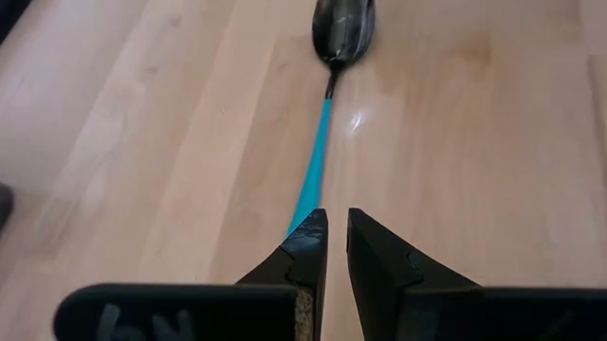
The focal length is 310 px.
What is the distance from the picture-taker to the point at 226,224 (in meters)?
0.178

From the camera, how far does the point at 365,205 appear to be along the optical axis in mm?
163

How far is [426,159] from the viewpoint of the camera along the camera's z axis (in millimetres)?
166

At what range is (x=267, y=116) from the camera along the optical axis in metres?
0.203

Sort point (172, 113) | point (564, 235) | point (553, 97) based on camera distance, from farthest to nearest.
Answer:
point (172, 113)
point (553, 97)
point (564, 235)

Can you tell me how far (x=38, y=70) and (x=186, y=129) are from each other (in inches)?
7.81

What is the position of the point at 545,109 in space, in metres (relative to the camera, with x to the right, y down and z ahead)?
(0.127, -0.034, 0.161)

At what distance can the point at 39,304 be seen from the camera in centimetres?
18.7

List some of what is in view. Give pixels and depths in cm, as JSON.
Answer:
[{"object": "table", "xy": [455, 124], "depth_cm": 17.0}]

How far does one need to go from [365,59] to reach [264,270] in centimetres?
17.5

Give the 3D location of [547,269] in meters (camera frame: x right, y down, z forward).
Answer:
(0.105, 0.042, 0.133)

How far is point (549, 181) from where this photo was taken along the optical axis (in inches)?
5.77

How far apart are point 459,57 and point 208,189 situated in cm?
17.5

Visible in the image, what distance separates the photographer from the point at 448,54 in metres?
0.189

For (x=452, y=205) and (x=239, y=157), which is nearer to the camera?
(x=452, y=205)

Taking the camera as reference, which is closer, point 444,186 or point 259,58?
point 444,186

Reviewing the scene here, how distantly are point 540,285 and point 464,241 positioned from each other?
33mm

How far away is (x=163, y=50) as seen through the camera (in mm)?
257
